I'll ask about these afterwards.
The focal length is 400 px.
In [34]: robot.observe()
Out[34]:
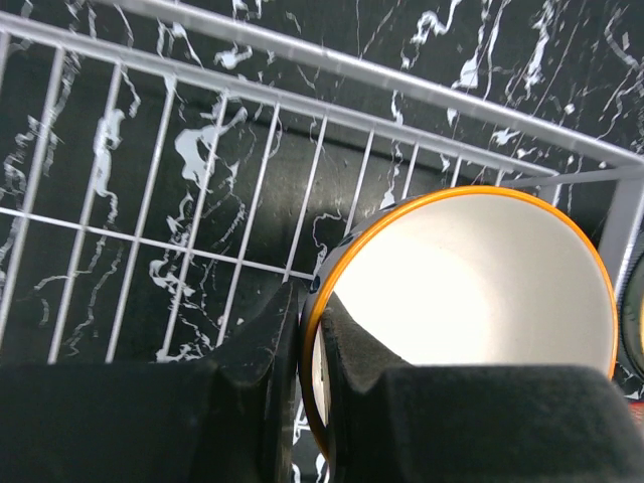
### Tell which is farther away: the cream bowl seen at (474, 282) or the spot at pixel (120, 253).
The spot at pixel (120, 253)

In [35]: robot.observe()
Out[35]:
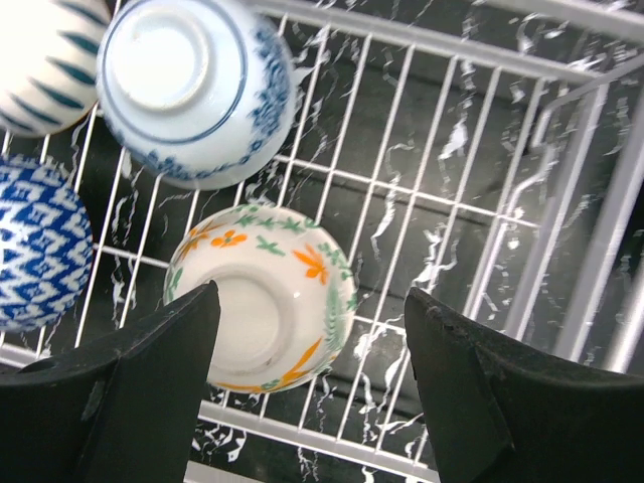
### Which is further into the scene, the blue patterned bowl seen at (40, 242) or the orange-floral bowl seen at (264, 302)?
The blue patterned bowl

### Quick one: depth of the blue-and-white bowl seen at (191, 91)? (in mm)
186 millimeters

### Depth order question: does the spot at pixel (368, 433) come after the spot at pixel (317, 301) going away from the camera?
Yes

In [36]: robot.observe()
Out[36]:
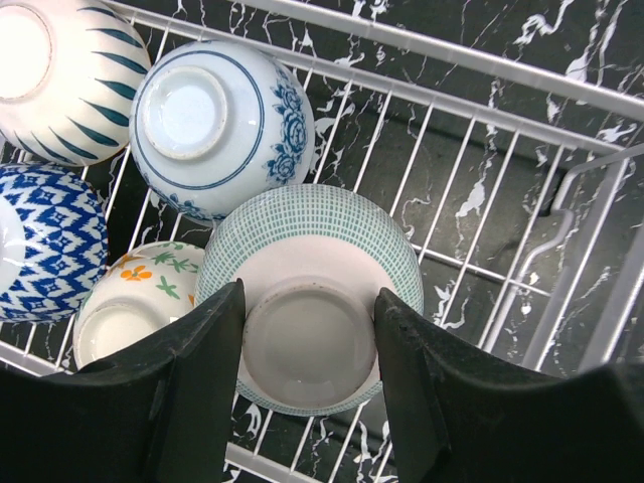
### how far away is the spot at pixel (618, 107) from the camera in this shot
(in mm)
170 millimeters

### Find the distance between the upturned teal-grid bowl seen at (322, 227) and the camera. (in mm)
152 millimeters

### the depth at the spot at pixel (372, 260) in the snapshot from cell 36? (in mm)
152 millimeters

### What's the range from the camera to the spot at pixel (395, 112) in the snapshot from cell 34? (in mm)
259 millimeters

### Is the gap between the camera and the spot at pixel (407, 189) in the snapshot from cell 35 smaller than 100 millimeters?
No

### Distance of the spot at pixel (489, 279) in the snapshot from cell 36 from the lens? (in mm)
277 millimeters

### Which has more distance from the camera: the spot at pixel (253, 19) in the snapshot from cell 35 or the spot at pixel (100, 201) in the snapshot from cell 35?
The spot at pixel (100, 201) in the snapshot from cell 35

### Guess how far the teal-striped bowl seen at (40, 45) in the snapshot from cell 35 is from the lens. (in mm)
205 millimeters

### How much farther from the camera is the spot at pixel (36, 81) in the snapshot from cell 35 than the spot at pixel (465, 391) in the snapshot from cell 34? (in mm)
178 millimeters

